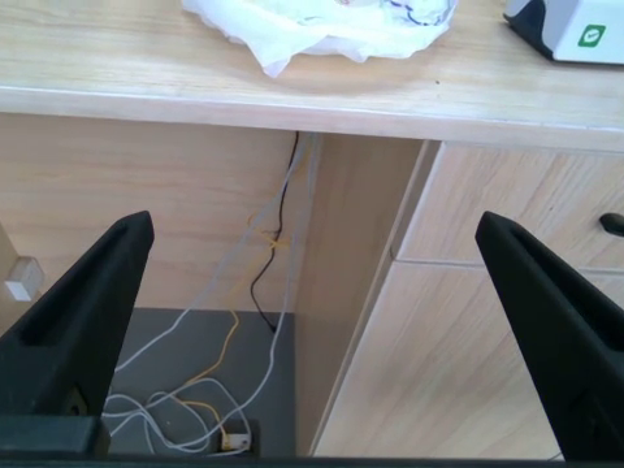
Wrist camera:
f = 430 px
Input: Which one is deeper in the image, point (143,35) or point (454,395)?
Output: point (454,395)
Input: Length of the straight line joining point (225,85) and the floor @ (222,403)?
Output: 92.0 cm
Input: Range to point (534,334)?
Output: 10.7 cm
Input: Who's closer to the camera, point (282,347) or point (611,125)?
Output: point (611,125)
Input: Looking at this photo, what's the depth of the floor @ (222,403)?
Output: 104.8 cm
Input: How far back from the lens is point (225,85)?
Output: 32.3 cm
